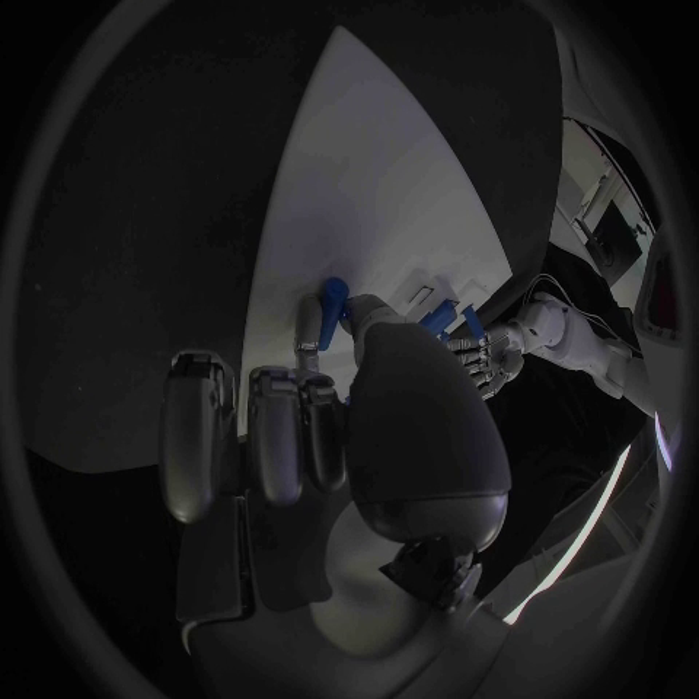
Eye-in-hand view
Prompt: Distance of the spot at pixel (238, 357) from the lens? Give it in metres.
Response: 0.129

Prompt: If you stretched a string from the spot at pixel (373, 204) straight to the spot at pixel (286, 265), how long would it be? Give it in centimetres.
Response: 4.6

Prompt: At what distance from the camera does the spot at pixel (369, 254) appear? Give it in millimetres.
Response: 101

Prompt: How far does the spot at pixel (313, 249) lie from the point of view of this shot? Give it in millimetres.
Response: 87

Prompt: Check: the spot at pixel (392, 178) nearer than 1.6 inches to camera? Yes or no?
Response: No

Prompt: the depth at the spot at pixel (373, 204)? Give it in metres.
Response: 0.077

